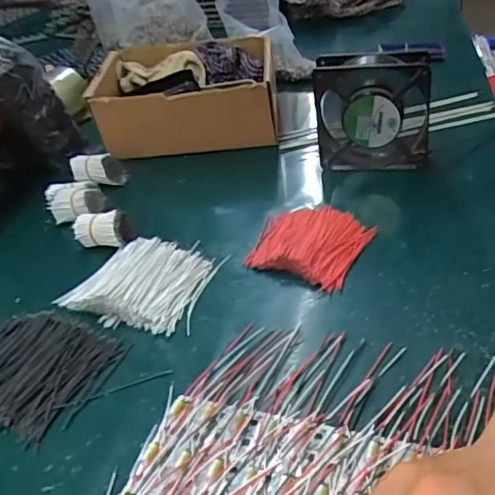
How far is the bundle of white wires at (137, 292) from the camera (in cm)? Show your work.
Edge pixels: (52, 303), (222, 263)
True size ≈ 15.4 cm
Size in pixels = √((222 - 52)² + (303 - 263)²) = 175 px
Focal length ≈ 540 px
Distance from the camera = focal length · true size / size in pixels = 540 · 15.4 / 175 = 47.5 cm
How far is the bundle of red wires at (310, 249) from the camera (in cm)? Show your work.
Edge pixels: (244, 263), (377, 229)
True size ≈ 12.9 cm
Size in pixels = √((377 - 244)² + (263 - 229)²) = 137 px
Distance from the camera = focal length · true size / size in pixels = 540 · 12.9 / 137 = 50.8 cm
